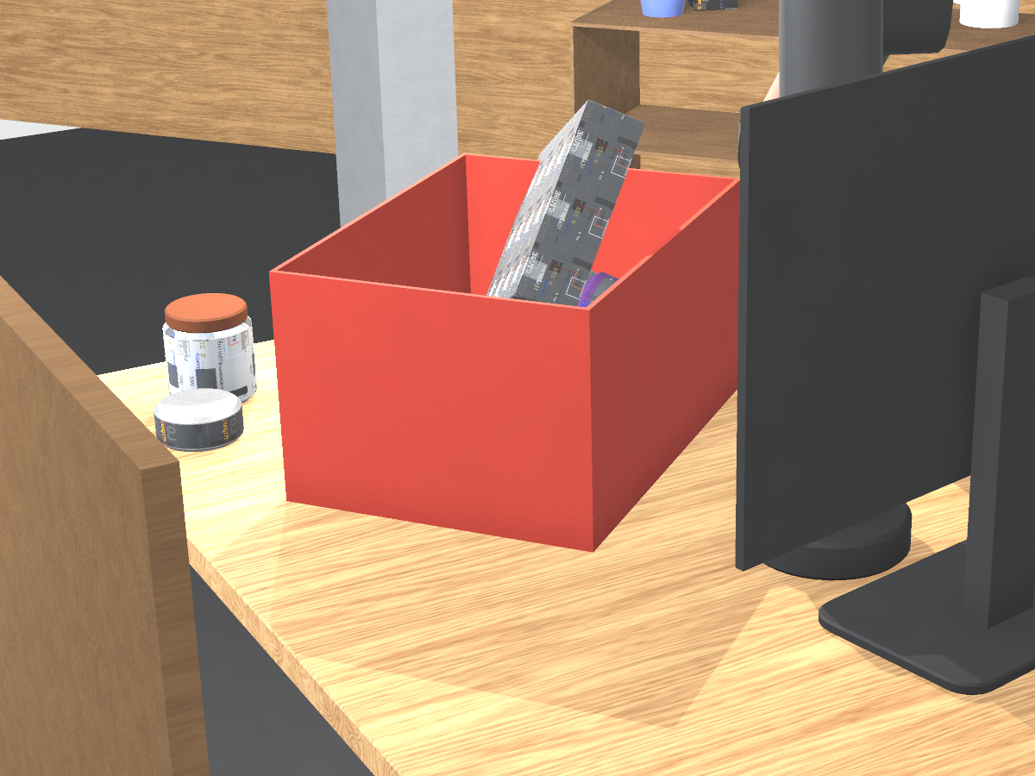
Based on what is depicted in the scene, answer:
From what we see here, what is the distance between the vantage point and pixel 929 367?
5.006 ft

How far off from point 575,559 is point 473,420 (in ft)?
0.48

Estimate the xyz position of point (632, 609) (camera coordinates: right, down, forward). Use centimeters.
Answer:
(9.3, 17.9, 168.8)

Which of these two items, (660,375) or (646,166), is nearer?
(660,375)

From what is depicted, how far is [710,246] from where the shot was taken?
6.484 ft

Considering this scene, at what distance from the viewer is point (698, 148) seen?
3.20 metres

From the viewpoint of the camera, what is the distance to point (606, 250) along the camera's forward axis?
83.58 inches

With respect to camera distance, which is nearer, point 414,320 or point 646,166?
point 414,320

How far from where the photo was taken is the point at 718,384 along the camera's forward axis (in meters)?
2.06

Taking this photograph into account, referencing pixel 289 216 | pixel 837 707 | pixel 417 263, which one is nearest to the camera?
pixel 837 707

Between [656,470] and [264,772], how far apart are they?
4.289ft

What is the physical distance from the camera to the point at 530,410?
1.76 m

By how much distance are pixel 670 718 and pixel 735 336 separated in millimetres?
640

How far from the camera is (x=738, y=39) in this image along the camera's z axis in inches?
214.96

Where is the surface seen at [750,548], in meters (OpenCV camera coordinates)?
(0.162, 0.112, 1.456)

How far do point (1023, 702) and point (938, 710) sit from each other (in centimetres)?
6.4

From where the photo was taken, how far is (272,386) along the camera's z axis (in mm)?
2161
